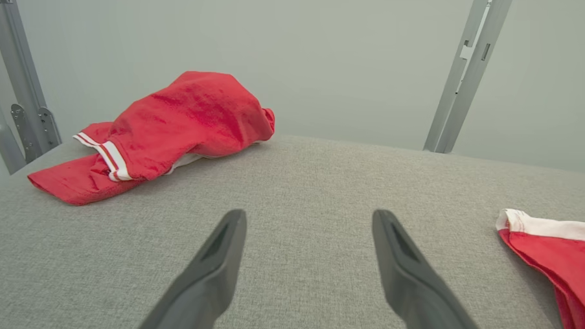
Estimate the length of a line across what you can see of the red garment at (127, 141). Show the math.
Physical span: about 24.1 cm
Endpoints: (28, 176), (254, 97)
Span in the image = sqrt((254 - 28)^2 + (176 - 97)^2) = 239 px
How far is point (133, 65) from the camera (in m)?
0.71
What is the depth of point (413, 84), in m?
0.71
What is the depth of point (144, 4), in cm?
64.0
